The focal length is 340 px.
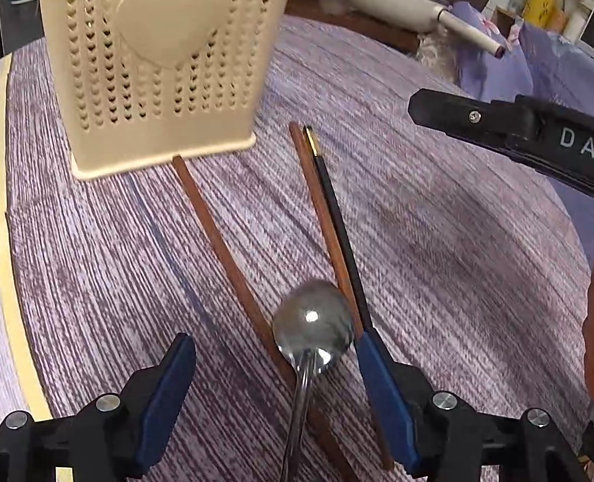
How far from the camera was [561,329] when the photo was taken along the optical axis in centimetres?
19.7

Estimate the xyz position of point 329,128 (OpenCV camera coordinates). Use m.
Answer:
(0.029, -0.097, 0.279)

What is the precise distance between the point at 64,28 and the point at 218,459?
204 millimetres

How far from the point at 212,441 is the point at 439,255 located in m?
0.175

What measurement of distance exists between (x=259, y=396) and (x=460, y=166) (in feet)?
0.924

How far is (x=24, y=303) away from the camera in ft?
0.407

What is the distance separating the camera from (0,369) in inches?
3.97

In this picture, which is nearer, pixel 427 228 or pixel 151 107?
pixel 151 107

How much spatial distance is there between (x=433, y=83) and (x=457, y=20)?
13.47 inches

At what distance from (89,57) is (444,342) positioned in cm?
24.1

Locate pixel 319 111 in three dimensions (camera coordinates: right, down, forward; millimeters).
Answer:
(22, -120, 296)

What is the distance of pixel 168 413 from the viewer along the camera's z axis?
0.261ft

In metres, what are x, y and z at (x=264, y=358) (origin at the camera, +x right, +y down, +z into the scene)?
(-0.014, 0.052, 0.143)

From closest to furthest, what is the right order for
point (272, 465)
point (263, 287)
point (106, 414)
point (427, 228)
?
point (106, 414) → point (272, 465) → point (263, 287) → point (427, 228)

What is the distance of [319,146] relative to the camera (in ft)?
0.840

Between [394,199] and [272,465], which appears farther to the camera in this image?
[394,199]

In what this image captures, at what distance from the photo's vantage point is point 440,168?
0.283 metres

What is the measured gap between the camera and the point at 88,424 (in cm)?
5.9

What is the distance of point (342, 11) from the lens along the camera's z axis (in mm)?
682

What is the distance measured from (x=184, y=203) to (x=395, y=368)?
0.490 ft

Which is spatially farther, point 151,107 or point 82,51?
point 151,107

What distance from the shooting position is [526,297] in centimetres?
20.9

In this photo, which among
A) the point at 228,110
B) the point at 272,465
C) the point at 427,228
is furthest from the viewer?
the point at 427,228
